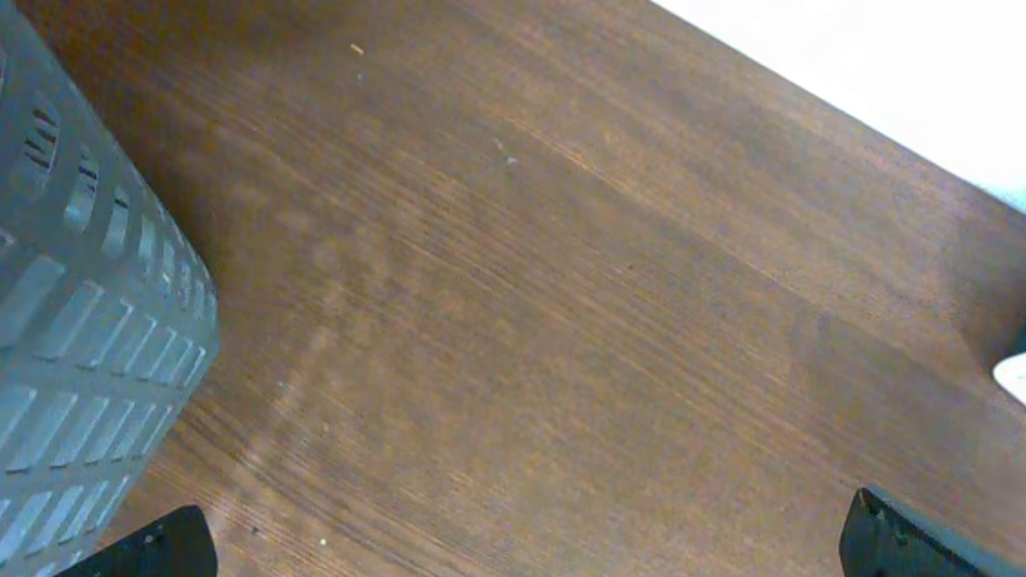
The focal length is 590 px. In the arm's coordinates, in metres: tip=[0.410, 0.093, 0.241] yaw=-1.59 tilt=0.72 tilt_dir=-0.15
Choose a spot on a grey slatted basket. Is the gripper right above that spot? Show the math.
Grey slatted basket: at (40, 366)
Where the gripper would land: (460, 496)
Offset right in the image ≈ -0.134 m
Offset up in the image ≈ 0.040 m
Image right, in the arm's axes = (cos(yaw), sin(yaw)) = (cos(-1.59), sin(-1.59)) = (-0.019, -1.000)
Image up, in the arm's axes = (-sin(yaw), cos(yaw)) = (1.000, -0.019)
Move = offset right * image right + offset up * image up = -0.134 * (-0.019, -1.000) + 0.040 * (1.000, -0.019) = (0.043, 0.133) m
Goal = tip + move = (0.410, 0.093) + (0.043, 0.133) = (0.453, 0.226) m
Distance to move = sqrt(0.043^2 + 0.133^2) = 0.140 m
Lined up (within 0.02 m)? 0.140 >= 0.02, so no
